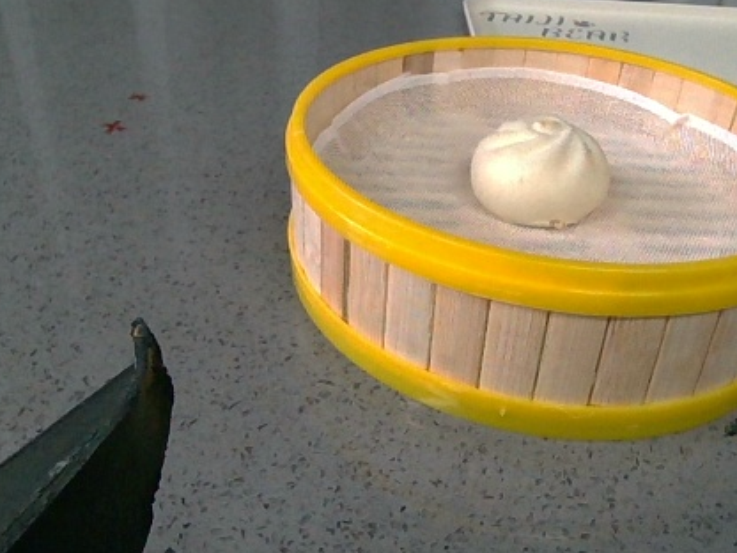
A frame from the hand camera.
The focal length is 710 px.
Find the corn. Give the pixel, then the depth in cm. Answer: No corn in view
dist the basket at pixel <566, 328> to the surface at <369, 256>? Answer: 6.5 centimetres
